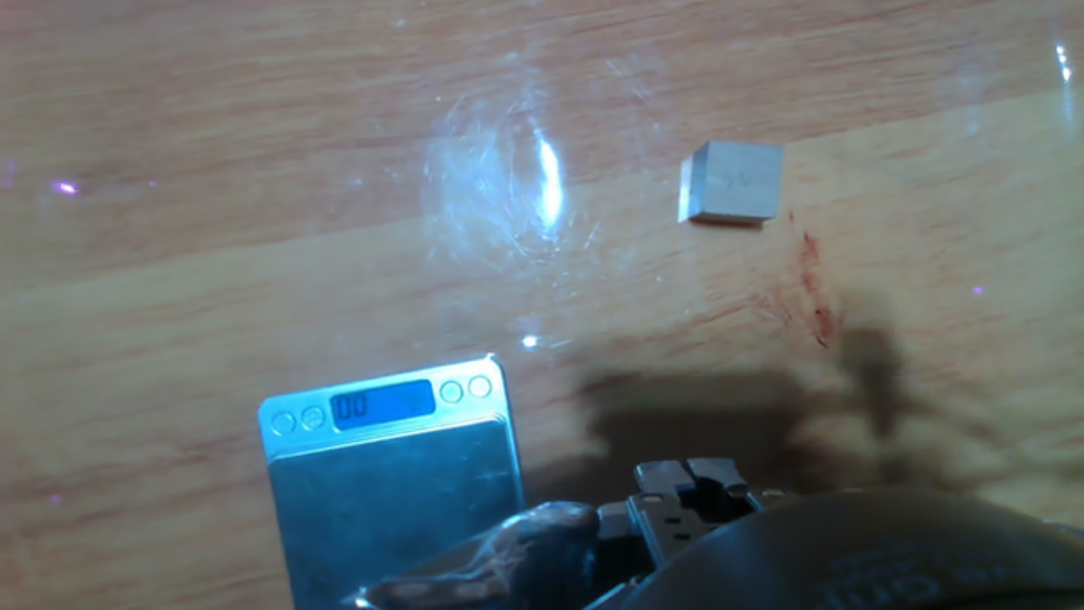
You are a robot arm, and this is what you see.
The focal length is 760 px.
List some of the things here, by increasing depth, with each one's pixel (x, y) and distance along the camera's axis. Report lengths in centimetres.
- gray metal block: [722, 182], 30.9 cm
- silver digital scale: [373, 480], 32.8 cm

